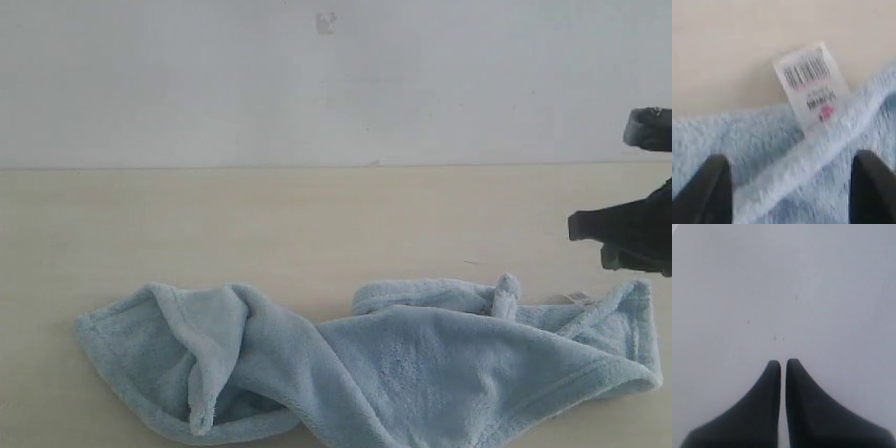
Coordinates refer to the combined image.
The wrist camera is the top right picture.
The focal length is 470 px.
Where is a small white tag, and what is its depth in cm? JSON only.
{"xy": [811, 84], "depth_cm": 23.3}
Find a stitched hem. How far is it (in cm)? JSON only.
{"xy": [868, 102], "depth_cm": 22.7}
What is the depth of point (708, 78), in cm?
23.7
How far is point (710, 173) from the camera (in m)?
0.10
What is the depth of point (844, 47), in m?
0.24
